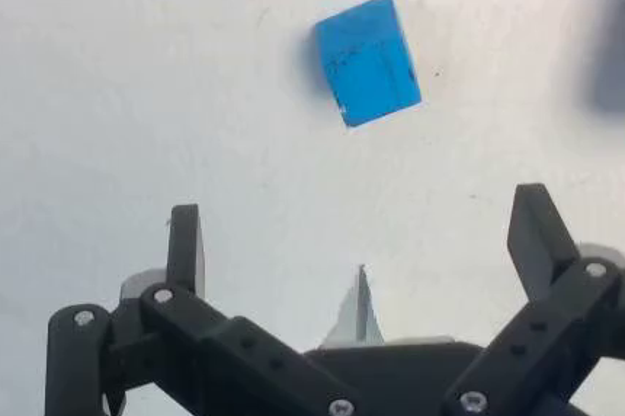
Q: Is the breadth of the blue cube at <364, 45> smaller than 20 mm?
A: nope
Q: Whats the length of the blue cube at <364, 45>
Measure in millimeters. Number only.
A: 68
